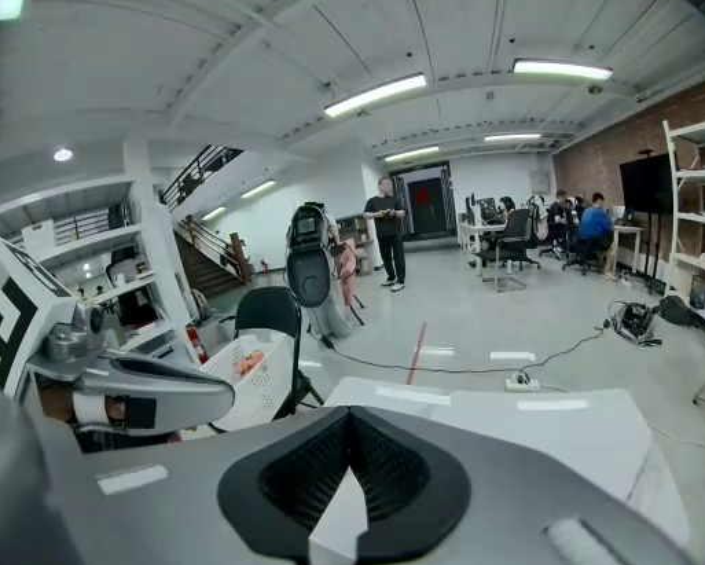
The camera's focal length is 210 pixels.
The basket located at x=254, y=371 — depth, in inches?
about 21.6 in

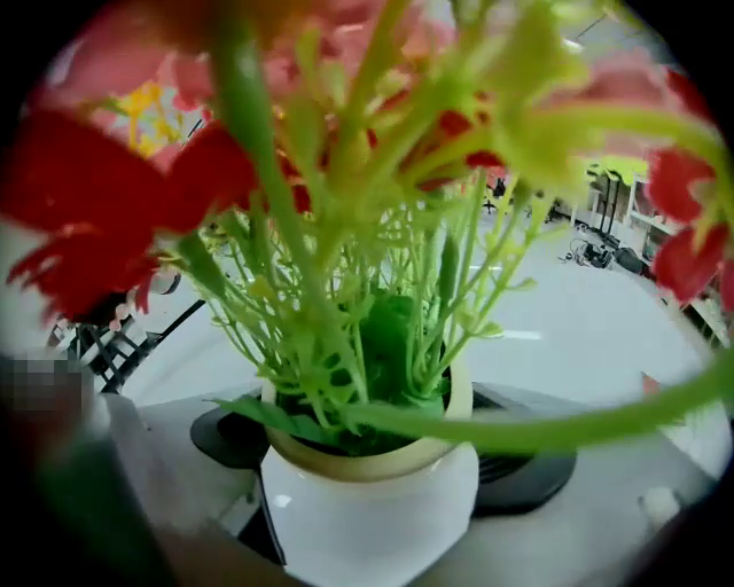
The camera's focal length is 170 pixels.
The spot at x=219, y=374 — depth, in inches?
about 29.0 in

